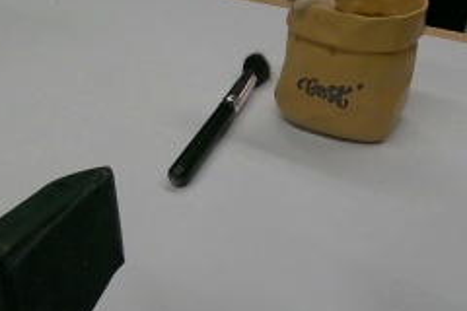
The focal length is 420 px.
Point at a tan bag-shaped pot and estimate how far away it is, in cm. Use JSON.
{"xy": [341, 92], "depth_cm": 23.6}
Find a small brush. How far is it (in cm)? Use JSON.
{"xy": [255, 76], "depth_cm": 31.0}
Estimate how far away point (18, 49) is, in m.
0.37
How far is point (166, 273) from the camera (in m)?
0.18
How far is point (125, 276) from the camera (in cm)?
17.4
